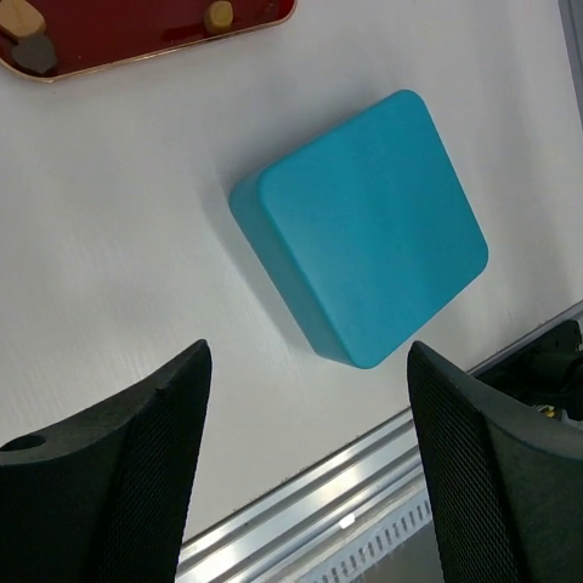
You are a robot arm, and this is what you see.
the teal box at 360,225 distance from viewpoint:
37.9 centimetres.
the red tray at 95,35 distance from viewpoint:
34.4 centimetres.
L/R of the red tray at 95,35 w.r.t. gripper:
Left.
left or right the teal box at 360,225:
Right.
